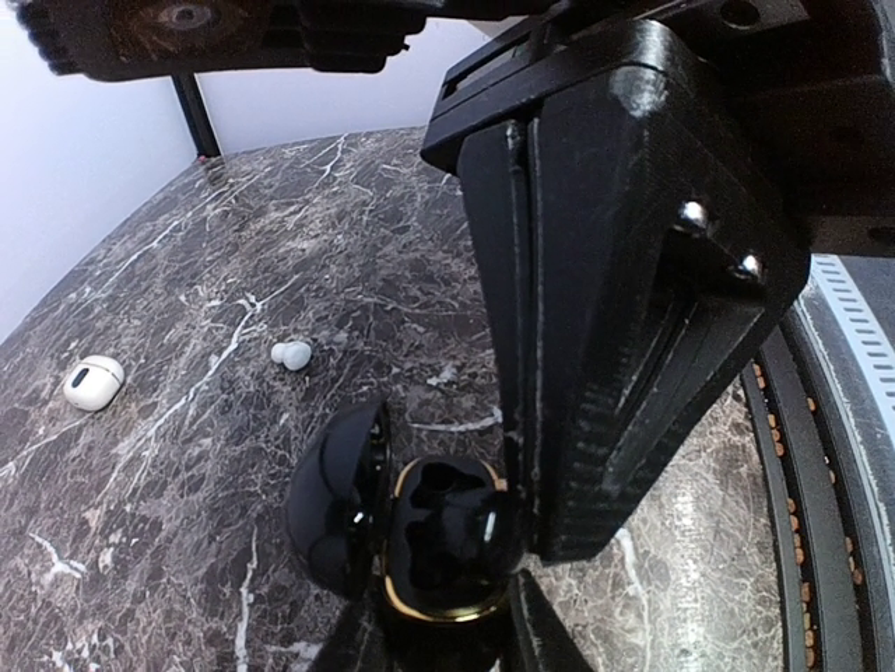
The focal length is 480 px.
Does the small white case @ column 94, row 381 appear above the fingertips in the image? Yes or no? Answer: Yes
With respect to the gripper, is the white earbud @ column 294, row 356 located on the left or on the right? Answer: Left
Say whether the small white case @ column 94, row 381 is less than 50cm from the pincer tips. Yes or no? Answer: Yes
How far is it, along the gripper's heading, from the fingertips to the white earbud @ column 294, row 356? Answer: Approximately 19.7cm
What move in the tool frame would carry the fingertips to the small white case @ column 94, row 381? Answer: Left 25.1cm, down 5.8cm and forward 18.5cm
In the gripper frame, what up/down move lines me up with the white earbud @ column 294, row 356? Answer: Down 4.0cm
